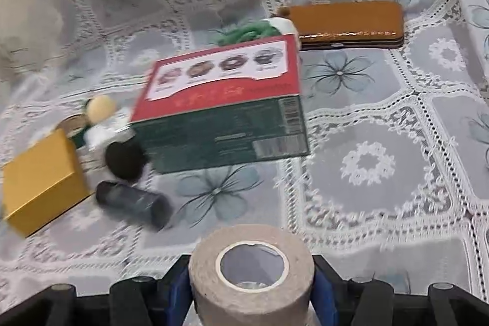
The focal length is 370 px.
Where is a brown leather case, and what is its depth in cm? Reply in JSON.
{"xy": [343, 23], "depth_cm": 38.8}
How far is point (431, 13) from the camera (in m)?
0.362
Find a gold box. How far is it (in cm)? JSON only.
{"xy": [44, 183], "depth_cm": 30.0}
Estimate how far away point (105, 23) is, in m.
0.473
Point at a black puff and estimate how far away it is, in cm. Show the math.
Pixel: (124, 158)
Edges: (113, 141), (139, 179)
Size in pixels = √((139 − 113)² + (179 − 141)²) = 46 px
True size ≈ 4.1 cm
Distance = focal length × true size ÷ size in pixels = 370 × 4.1 ÷ 46 = 33.0 cm
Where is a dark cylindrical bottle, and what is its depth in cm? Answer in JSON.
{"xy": [131, 198], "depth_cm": 27.5}
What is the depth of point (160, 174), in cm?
32.0
